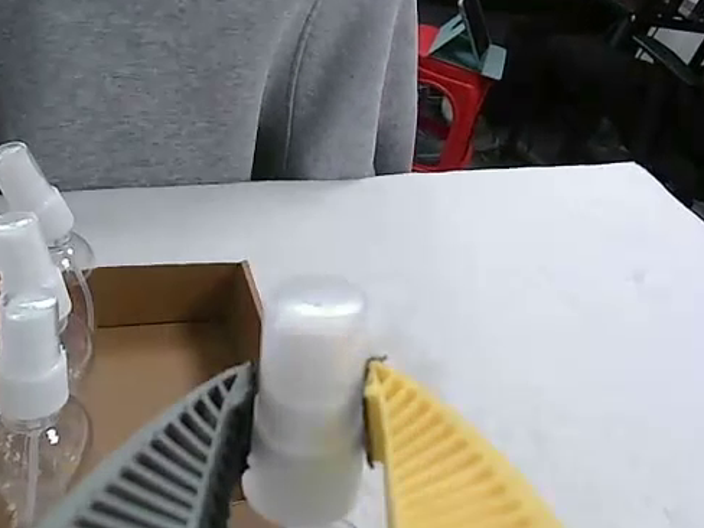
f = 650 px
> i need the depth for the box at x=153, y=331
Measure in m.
roughly 0.412 m
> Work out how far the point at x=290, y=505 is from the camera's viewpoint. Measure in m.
roughly 0.128 m
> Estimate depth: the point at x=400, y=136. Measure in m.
roughly 0.614 m
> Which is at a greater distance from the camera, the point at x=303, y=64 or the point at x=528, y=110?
the point at x=528, y=110
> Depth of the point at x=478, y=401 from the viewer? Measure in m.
roughly 0.435 m
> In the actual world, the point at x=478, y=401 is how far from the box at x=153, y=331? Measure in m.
roughly 0.216 m
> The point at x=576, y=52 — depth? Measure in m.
roughly 2.075 m
